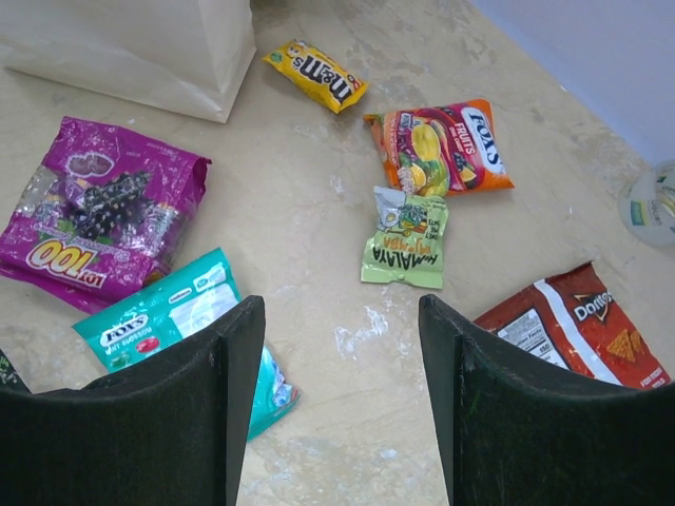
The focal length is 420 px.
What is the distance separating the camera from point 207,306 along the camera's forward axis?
36.6 centimetres

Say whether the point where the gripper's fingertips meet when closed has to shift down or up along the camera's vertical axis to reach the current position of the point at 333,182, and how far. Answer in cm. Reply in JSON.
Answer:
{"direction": "up", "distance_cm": 10.1}

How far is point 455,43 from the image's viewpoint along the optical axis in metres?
0.56

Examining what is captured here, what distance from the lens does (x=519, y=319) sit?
0.42 meters

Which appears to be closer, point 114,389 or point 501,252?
point 114,389

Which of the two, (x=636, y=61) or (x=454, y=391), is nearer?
(x=454, y=391)

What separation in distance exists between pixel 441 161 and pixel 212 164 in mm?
252

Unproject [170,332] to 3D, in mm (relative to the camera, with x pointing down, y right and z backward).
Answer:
(64, -151, -357)

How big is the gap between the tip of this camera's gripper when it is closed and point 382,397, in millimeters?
284

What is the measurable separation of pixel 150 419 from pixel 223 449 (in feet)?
0.13

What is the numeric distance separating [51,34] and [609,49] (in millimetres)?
621

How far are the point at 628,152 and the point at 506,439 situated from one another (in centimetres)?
60.8

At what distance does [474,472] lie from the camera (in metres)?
0.09

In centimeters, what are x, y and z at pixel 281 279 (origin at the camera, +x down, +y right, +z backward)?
(2.2, -6.5, -42.8)

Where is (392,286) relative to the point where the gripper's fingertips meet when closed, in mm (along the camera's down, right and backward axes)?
(14, 52, -291)

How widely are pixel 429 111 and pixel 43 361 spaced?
1.563ft

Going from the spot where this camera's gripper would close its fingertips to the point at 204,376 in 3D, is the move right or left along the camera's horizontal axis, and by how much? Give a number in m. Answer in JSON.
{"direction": "left", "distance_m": 0.028}

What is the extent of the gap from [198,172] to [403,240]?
217 mm

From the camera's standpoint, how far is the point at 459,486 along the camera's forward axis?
0.10 m

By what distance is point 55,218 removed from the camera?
1.212ft

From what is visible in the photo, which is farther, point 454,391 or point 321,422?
point 321,422

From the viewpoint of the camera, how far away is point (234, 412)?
0.354ft

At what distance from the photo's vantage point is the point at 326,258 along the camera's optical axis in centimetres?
44.1

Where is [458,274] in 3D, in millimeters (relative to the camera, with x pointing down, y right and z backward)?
(18, 125, -454)

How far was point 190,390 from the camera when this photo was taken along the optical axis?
78mm

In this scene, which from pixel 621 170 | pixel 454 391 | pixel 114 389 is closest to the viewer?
pixel 114 389

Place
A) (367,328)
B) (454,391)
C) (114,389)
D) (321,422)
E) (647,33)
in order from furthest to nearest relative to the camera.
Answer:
(647,33), (367,328), (321,422), (454,391), (114,389)
